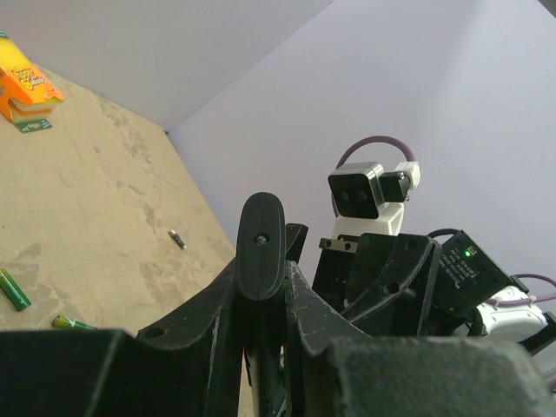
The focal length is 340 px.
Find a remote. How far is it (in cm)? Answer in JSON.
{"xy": [261, 248], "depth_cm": 10.1}
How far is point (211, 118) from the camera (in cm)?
96.7
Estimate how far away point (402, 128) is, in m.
0.829
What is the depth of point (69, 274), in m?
0.382
